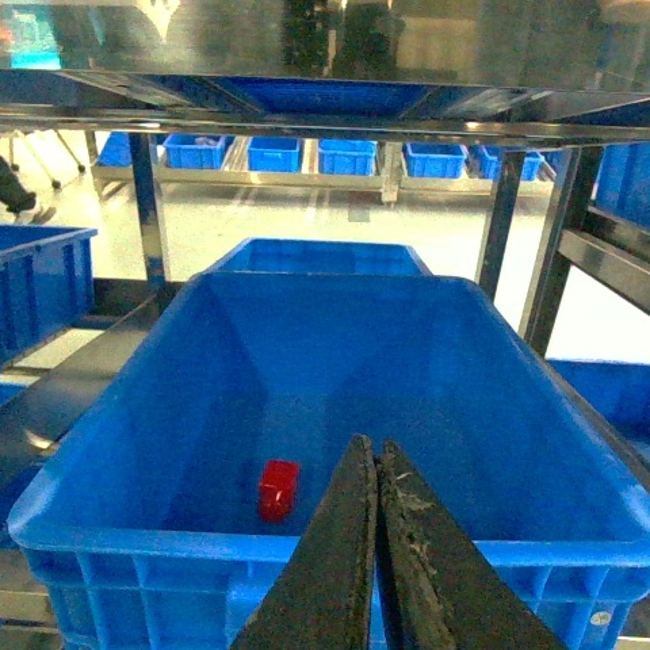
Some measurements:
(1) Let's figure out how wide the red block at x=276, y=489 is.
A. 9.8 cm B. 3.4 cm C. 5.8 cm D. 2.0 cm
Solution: B. 3.4 cm
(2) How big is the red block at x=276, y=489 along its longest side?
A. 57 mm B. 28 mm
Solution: A. 57 mm
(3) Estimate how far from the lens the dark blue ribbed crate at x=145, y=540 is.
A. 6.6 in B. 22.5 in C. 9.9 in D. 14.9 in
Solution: C. 9.9 in
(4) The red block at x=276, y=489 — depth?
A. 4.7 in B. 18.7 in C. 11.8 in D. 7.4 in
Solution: B. 18.7 in
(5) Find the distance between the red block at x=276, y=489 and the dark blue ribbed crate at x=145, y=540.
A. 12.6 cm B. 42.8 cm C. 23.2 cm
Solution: C. 23.2 cm
